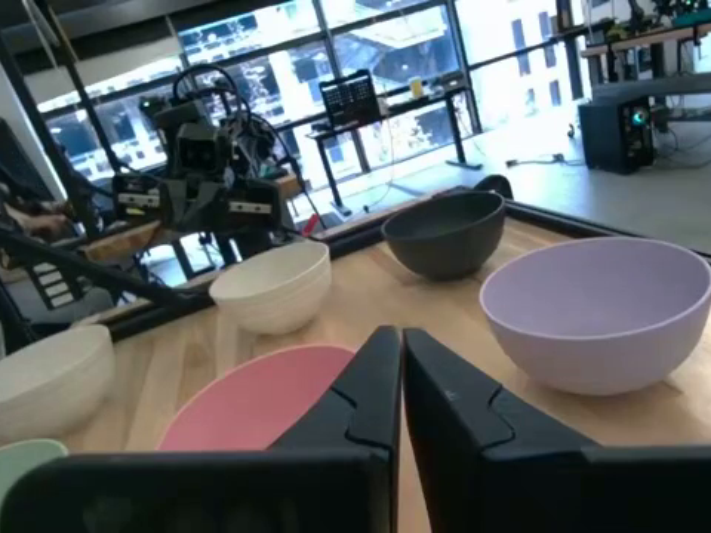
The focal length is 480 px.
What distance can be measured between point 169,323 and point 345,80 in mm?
3837

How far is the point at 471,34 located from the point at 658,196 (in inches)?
105.24

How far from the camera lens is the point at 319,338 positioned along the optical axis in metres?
0.542

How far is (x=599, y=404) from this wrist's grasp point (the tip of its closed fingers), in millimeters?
280

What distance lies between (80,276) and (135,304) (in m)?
0.113

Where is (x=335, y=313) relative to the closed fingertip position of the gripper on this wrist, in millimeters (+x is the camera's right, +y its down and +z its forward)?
(-37, 38, 479)

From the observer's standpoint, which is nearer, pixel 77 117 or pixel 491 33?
pixel 491 33

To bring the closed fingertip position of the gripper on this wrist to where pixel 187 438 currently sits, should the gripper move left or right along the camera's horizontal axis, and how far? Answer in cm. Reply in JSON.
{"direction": "left", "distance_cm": 13.4}

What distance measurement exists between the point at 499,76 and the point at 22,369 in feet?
16.170

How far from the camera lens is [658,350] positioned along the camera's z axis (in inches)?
10.98

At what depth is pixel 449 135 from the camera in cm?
477.0

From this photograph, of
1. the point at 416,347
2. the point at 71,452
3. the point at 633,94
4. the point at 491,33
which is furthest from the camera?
the point at 491,33

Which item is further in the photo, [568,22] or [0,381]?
[568,22]

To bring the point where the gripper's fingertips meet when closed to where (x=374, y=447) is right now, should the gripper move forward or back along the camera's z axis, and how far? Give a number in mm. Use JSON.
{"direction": "back", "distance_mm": 51}

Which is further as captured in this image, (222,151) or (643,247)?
(222,151)

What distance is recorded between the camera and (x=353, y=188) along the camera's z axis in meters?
4.812

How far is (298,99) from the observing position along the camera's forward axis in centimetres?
469.7

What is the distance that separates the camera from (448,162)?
15.697ft

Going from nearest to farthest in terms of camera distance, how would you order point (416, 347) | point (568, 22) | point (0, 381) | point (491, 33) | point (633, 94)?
point (416, 347) < point (0, 381) < point (633, 94) < point (568, 22) < point (491, 33)

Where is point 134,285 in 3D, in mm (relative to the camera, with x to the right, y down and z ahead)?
(-326, 27, 717)

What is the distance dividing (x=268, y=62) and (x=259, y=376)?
185.42 inches

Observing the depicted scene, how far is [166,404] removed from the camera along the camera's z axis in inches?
19.75

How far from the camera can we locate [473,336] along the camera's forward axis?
17.79 inches

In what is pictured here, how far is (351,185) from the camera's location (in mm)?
4809

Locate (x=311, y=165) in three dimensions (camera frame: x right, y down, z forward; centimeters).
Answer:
(-42.8, -100.0, 478.0)

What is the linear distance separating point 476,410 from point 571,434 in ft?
0.041

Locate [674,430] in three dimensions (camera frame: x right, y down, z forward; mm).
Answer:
(197, 101, 292)
